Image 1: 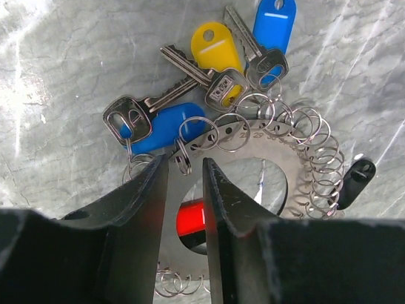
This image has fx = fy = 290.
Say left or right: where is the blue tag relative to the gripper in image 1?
Right
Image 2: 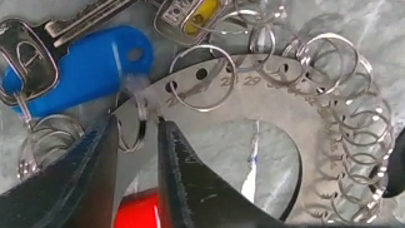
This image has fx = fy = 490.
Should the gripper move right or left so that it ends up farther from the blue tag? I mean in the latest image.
Right
